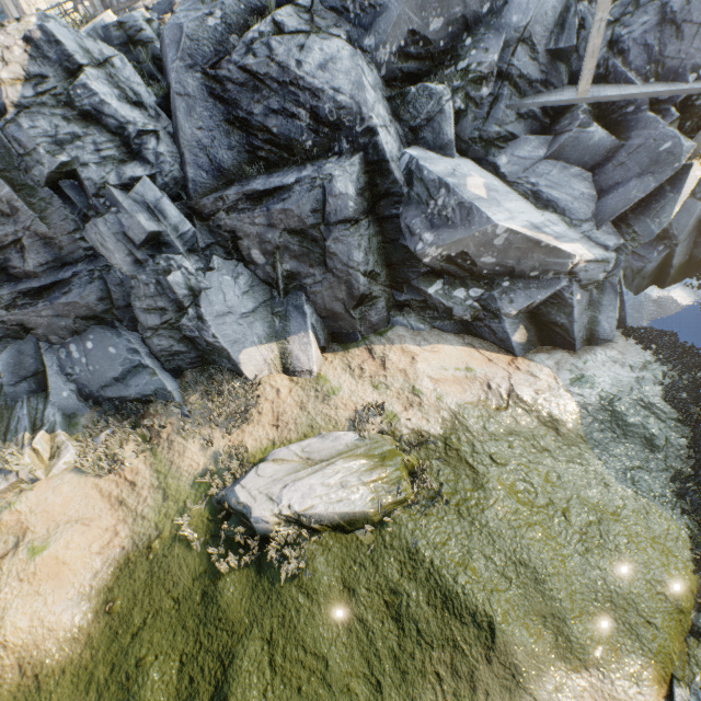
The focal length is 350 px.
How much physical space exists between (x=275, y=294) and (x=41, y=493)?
7.00 m

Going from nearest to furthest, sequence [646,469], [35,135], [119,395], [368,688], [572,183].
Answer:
[368,688]
[35,135]
[646,469]
[119,395]
[572,183]

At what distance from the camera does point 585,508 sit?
7.27 meters

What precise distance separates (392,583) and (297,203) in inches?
325

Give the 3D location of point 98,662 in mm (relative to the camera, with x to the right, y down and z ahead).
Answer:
(-4347, 5366, 6035)

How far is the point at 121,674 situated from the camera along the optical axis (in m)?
5.88

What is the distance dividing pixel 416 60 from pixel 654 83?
242 inches

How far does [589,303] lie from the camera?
36.6 feet

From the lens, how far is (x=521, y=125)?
10398 millimetres

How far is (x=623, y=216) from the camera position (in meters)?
9.76

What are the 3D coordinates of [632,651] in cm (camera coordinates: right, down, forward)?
(460, 491, 572)

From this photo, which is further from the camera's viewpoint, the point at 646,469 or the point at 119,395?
the point at 119,395

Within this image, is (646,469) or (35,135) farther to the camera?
(646,469)

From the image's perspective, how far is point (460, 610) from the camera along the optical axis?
6.03 m

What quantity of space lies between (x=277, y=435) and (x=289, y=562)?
9.26 feet

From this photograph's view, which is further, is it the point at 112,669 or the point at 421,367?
the point at 421,367

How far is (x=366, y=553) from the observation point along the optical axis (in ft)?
21.7

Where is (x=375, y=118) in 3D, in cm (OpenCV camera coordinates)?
(59, -558, 844)

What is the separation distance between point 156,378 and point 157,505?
313cm

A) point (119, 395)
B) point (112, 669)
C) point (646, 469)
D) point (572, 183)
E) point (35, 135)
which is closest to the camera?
point (112, 669)

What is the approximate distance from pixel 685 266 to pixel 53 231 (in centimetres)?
2016

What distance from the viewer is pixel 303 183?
8406mm

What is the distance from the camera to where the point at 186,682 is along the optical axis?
581 centimetres
